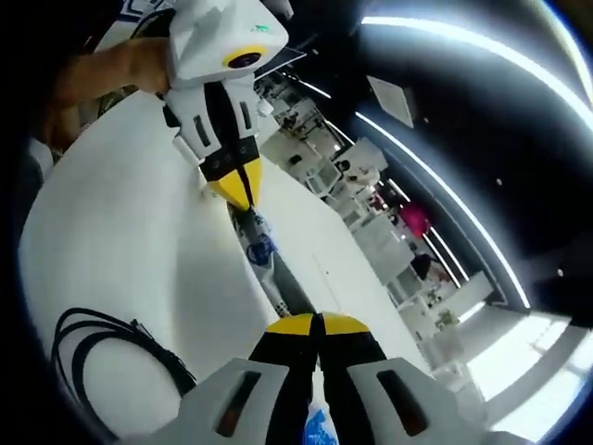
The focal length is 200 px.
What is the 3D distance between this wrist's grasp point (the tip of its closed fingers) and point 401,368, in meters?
0.08

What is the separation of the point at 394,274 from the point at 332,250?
1018 mm

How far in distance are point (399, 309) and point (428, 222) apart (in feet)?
5.33

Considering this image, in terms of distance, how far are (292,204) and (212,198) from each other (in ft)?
1.12

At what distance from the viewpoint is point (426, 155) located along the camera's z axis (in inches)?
138.37

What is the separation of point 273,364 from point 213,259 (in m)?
0.22

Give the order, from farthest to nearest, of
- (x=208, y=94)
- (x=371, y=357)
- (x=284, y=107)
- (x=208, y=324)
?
(x=284, y=107) → (x=208, y=324) → (x=208, y=94) → (x=371, y=357)

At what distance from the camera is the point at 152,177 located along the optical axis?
0.21 m

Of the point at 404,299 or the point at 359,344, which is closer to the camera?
the point at 359,344

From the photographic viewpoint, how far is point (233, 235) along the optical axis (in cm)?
30.0

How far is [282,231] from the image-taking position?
0.46 meters

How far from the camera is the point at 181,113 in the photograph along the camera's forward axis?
99 mm

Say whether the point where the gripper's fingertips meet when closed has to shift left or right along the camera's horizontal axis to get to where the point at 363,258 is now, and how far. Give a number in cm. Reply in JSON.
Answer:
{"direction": "right", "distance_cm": 23.1}

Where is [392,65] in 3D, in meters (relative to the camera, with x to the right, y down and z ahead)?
(1.221, -2.595, 2.211)

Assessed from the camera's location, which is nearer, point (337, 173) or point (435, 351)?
point (435, 351)

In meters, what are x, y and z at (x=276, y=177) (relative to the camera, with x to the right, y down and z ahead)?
(-0.145, -0.175, 0.686)

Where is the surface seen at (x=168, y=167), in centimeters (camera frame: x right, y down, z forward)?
(-24.6, -9.7, 24.7)

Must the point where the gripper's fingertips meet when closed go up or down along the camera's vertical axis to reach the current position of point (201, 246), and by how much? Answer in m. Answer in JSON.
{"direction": "up", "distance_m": 0.028}

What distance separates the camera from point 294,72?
176.66 inches

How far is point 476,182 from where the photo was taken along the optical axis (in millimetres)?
2490

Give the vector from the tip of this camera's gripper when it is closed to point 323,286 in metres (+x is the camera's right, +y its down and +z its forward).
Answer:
(0.005, 0.085, 0.318)

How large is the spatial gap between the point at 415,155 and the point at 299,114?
3.25 meters

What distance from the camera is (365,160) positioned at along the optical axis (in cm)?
495.8

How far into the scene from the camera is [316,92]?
15.537ft

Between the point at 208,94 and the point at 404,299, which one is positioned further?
the point at 404,299

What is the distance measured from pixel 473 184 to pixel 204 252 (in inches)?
151.83

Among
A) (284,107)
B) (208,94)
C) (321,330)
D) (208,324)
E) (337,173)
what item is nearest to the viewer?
(321,330)
